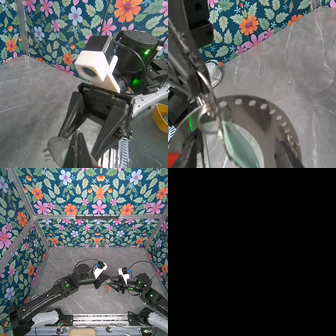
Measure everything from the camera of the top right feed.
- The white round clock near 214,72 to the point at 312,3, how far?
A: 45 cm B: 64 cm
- B
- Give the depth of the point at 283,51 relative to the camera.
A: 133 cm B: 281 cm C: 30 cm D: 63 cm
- D
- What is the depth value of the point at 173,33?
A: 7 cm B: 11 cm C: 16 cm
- A
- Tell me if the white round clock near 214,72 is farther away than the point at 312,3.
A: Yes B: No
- B
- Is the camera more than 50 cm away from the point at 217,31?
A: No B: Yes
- B
